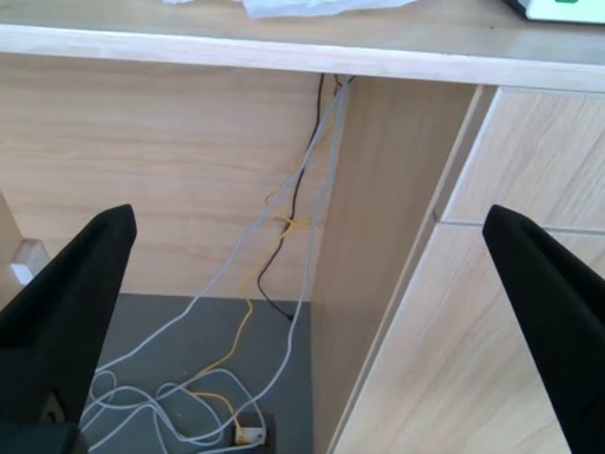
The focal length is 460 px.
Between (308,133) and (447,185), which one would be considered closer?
(447,185)

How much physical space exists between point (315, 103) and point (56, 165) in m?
0.555

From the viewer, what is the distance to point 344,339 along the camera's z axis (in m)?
0.741

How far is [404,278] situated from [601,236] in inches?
6.94

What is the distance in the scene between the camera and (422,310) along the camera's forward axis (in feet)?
1.649

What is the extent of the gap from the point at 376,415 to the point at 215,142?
22.48 inches

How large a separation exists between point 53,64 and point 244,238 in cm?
52.0

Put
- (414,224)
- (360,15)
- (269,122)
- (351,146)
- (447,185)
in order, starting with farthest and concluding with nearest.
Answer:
(269,122) > (351,146) > (414,224) > (447,185) > (360,15)

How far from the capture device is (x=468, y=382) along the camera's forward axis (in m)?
0.615

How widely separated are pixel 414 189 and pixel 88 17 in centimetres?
31.4

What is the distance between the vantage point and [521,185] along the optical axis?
383 mm

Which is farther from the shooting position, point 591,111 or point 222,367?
point 222,367

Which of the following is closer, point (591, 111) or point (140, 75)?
point (591, 111)

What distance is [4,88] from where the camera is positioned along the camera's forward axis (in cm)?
82.8

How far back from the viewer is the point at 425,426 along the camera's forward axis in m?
0.711

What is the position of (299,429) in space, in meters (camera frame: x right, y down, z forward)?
(-0.007, 0.461, 1.039)

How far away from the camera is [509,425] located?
0.702 metres

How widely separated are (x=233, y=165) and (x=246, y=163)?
27 mm

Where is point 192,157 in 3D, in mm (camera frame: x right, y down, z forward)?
(-222, -138, 934)

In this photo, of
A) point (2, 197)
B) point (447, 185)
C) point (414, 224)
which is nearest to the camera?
point (447, 185)

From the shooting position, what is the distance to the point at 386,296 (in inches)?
20.84

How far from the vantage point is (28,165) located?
94.7cm

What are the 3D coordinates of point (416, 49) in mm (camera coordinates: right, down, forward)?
(74, -115, 308)
